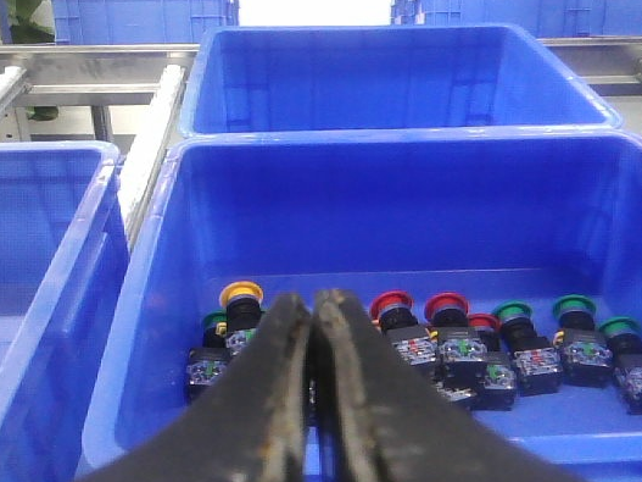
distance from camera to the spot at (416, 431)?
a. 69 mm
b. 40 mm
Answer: a
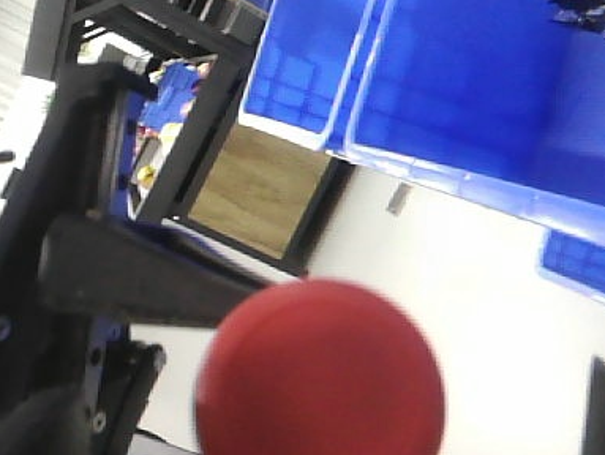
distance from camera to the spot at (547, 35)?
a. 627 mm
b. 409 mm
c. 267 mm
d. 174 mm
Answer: a
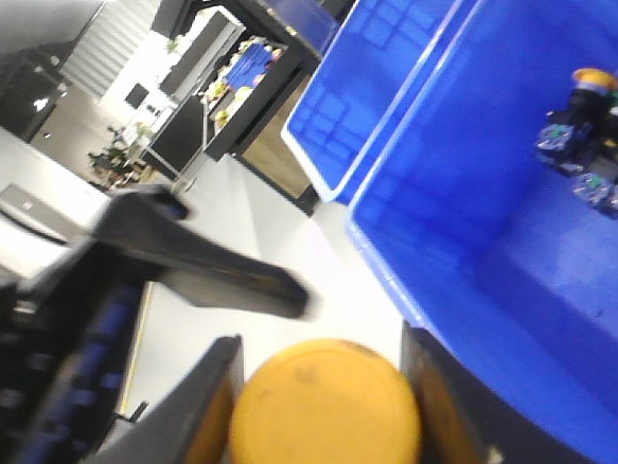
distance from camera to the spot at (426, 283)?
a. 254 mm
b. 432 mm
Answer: b
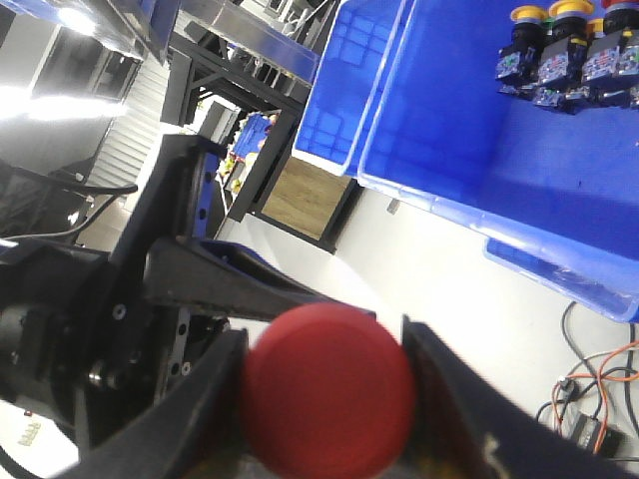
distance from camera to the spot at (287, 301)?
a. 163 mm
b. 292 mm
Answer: a
